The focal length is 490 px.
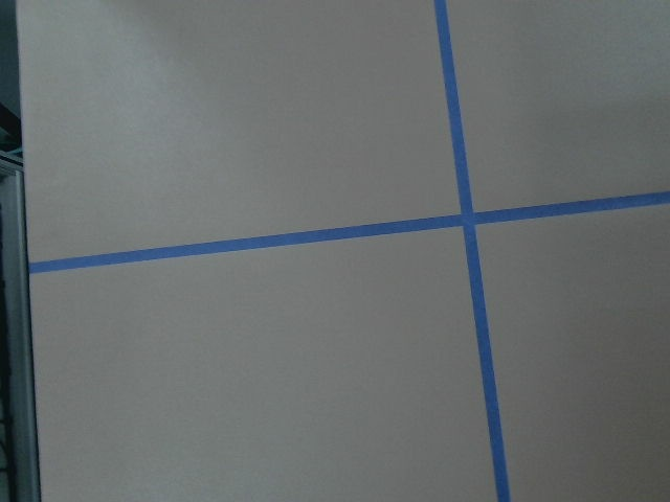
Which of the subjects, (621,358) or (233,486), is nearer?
(621,358)

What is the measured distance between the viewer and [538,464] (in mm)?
383

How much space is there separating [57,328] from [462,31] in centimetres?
44.4

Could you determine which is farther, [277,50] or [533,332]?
[277,50]

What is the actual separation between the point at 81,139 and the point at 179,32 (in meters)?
0.134

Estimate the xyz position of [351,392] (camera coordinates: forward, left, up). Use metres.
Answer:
(0.405, -0.013, -0.116)

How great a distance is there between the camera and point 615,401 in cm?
38.0

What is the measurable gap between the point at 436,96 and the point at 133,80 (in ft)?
0.906

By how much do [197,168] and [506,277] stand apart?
28.2 cm

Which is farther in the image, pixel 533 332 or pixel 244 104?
pixel 244 104

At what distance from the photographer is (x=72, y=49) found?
0.460 meters

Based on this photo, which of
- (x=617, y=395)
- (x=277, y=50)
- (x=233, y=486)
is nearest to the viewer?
(x=617, y=395)

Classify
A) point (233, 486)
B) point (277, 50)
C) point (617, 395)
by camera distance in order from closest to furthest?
point (617, 395) < point (233, 486) < point (277, 50)

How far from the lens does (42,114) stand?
45.8 cm

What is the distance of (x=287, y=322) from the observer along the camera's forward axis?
416 mm

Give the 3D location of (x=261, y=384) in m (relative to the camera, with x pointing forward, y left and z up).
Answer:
(0.414, 0.063, -0.111)

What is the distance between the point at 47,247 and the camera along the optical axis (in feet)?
1.466

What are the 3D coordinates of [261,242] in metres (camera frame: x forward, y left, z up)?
(0.424, 0.065, 0.010)

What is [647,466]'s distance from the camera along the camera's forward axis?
1.225 feet

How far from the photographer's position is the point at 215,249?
42.8cm

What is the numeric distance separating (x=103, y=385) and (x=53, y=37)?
0.332 meters

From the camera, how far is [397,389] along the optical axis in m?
0.401

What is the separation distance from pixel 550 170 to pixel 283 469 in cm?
33.2
